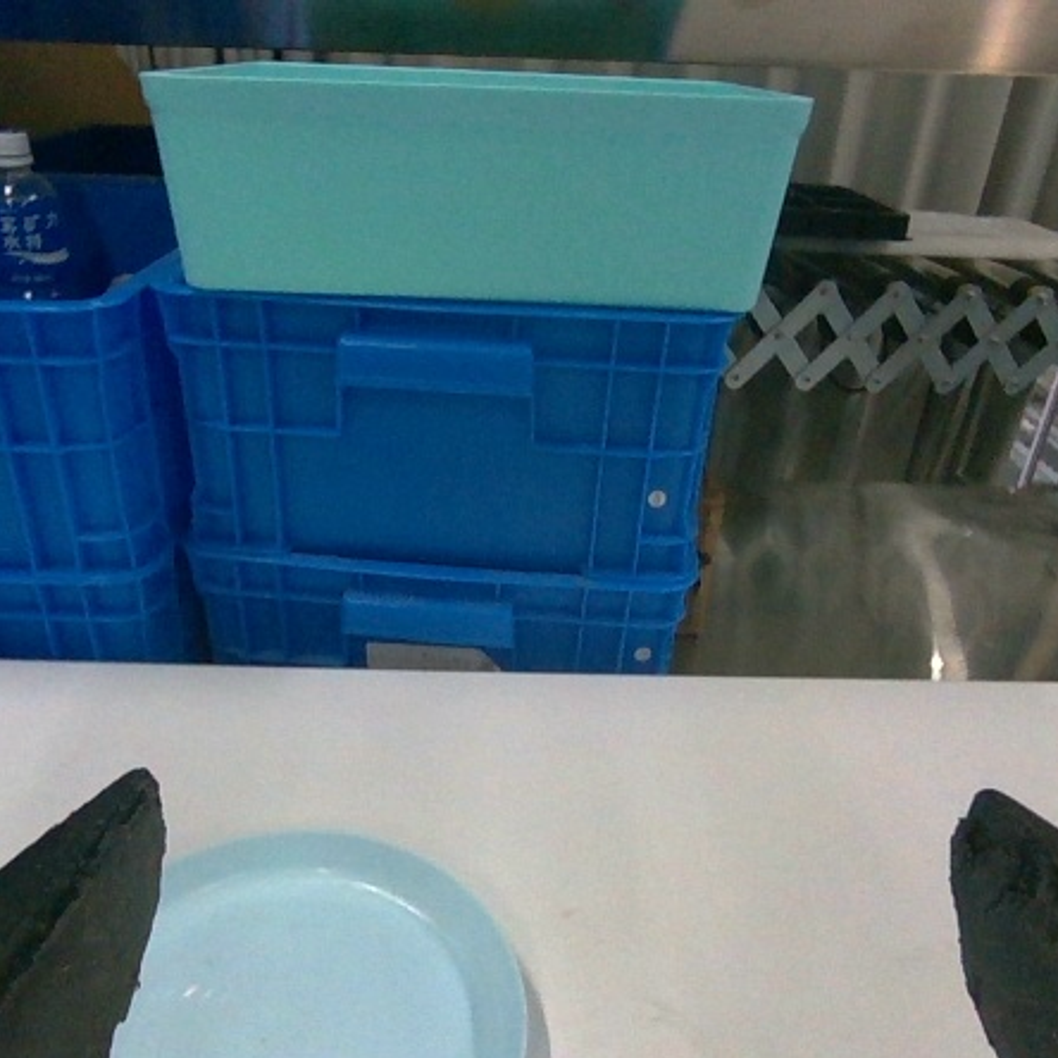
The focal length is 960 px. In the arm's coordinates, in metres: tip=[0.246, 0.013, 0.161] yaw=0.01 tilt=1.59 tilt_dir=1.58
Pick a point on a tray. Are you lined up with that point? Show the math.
Tray: at (322, 999)
Where the gripper would land if lowered straight down: below the image
Gap right in the image: about -0.063 m
Gap up in the image: about 0.169 m
Image right, in the arm's axes = (cos(yaw), sin(yaw)) = (cos(0.01), sin(0.01)) = (1.000, 0.010)
Image up, in the arm's axes = (-sin(yaw), cos(yaw)) = (-0.010, 1.000)
Move = gap right * image right + gap up * image up = -0.063 * (1.000, 0.010) + 0.169 * (-0.010, 1.000) = (-0.065, 0.168) m
Target = tip + move = (0.246, 0.013) + (-0.065, 0.168) = (0.181, 0.181) m
Distance to move = sqrt((-0.065)^2 + 0.168^2) = 0.180 m
Lined up (within 0.02 m)? 0.180 >= 0.02, so no
